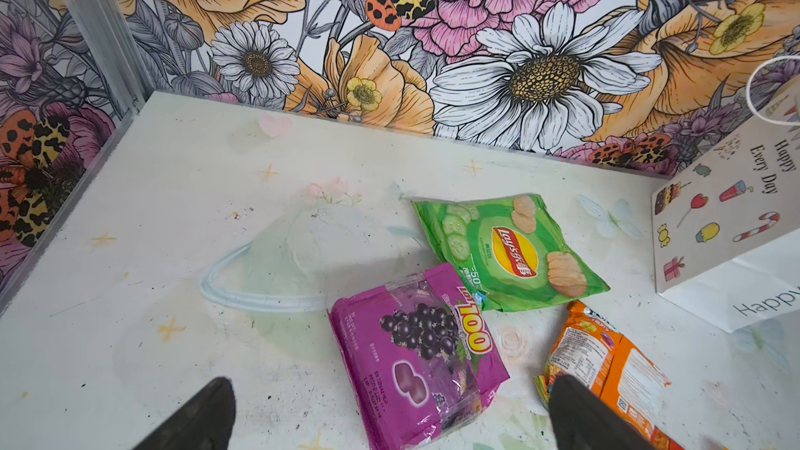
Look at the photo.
Hit the orange-white packet near column 605, row 373 sideways toward the nearest side edge of the frame. Which way is that, right or left? Answer in JSON.
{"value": "right"}
After a horizontal mirror of the image, is the orange-white packet near column 605, row 373 found to the left or right of the grape packet near column 414, row 358? Answer in JSON.
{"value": "left"}
